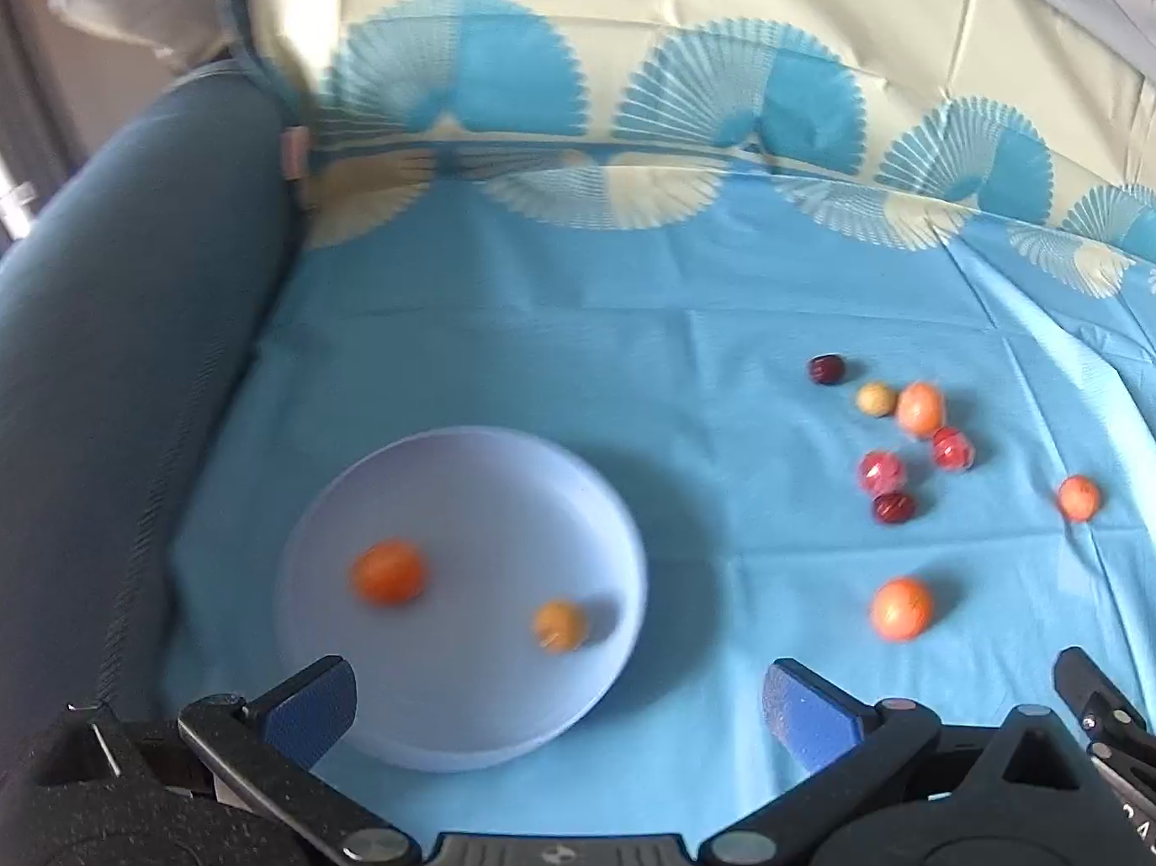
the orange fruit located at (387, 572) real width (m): 0.042
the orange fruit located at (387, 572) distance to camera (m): 0.321
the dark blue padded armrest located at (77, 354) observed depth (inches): 10.8
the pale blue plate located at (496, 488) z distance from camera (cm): 37.0
